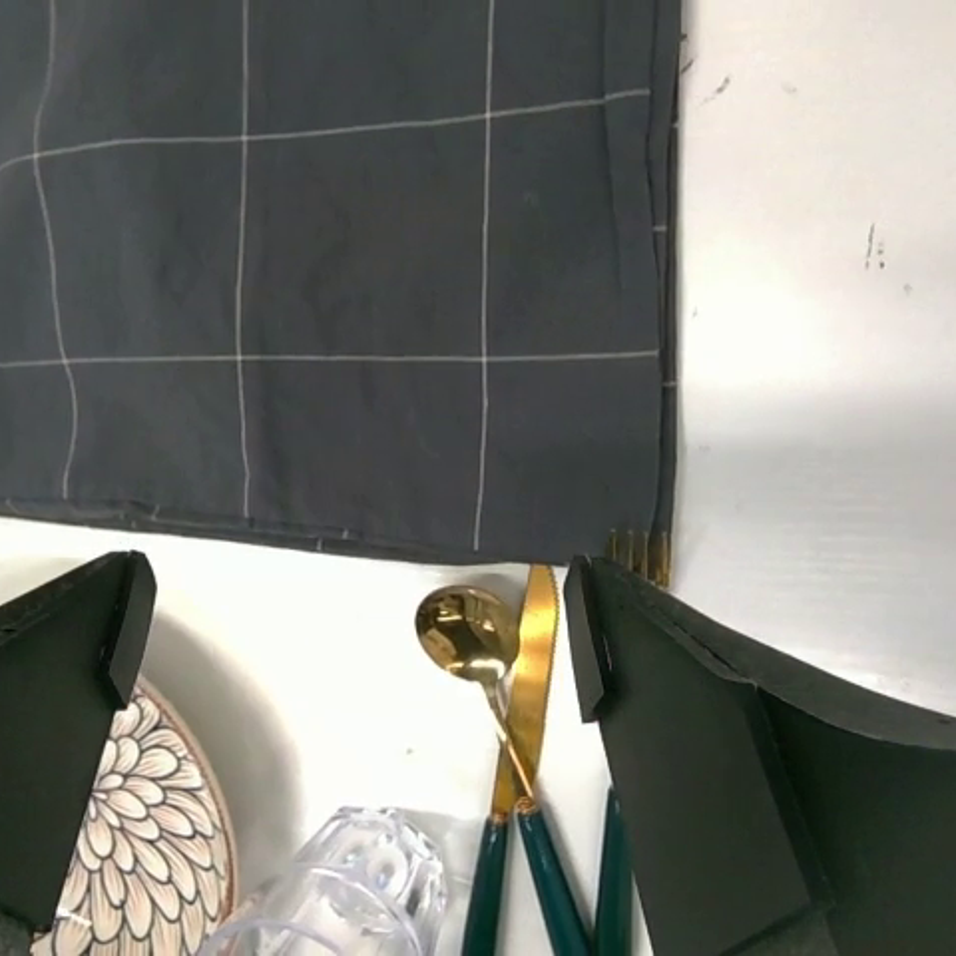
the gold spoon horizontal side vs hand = right
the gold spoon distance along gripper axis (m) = 0.071
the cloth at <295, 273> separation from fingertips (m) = 0.192
